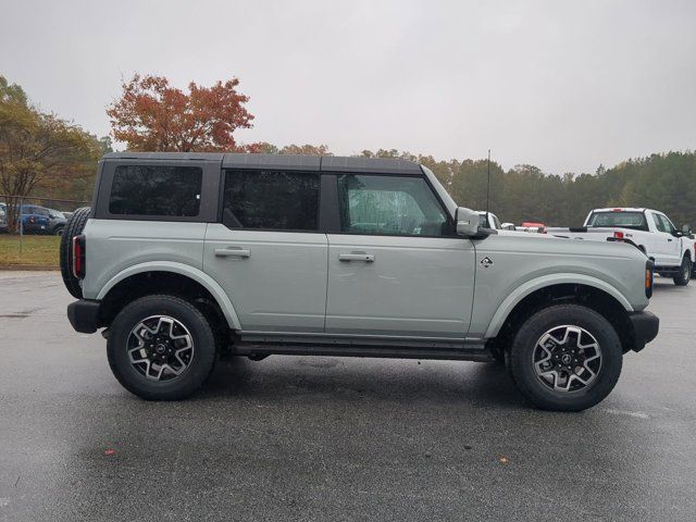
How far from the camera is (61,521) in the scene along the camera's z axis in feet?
8.89

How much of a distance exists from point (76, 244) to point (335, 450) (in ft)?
8.70

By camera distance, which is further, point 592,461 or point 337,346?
point 337,346

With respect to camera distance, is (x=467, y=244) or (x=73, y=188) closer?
(x=467, y=244)

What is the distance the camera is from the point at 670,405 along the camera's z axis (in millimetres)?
4715

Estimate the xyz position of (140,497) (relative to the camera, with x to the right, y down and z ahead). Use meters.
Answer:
(-1.11, 1.27, 2.96)

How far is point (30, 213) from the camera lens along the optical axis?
28.2 metres

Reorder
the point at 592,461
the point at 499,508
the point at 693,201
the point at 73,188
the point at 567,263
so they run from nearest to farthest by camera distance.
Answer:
the point at 499,508
the point at 592,461
the point at 567,263
the point at 73,188
the point at 693,201

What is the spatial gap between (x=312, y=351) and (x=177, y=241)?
141cm

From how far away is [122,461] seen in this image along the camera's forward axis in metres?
3.41

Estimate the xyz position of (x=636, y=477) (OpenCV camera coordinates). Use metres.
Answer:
(1.73, 1.30, 3.30)

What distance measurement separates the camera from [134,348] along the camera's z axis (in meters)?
4.48

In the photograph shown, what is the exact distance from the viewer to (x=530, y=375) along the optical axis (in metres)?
4.39

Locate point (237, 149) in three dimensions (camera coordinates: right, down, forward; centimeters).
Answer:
(-494, -498, 2464)

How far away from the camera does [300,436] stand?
3861 millimetres

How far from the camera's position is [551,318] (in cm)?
436

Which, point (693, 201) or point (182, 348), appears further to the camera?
point (693, 201)

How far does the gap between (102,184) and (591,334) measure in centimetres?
415

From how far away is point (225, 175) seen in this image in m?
4.58

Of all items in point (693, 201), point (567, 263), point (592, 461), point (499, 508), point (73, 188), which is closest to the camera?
point (499, 508)

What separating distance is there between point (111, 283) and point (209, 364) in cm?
103

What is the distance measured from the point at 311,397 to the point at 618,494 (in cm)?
247

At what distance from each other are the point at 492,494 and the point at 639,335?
2.14 m
